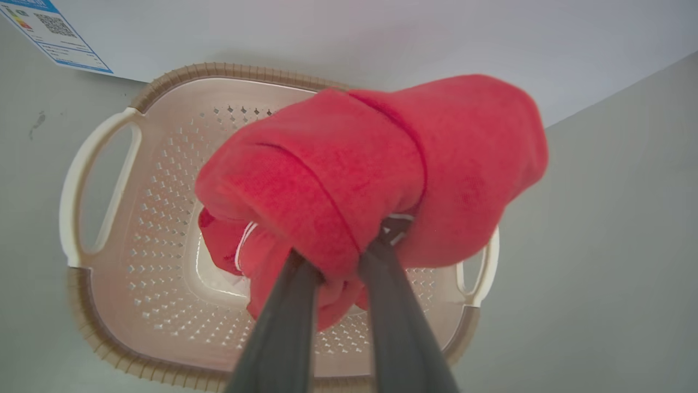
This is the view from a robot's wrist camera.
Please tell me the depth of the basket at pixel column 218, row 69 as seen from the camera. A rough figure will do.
~231 millimetres
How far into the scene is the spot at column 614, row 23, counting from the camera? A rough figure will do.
~186 millimetres
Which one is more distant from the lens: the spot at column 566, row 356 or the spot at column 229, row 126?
the spot at column 566, row 356
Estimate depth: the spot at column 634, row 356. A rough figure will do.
~415 millimetres
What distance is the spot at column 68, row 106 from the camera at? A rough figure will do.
~319 millimetres
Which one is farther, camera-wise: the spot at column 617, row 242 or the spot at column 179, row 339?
the spot at column 617, row 242
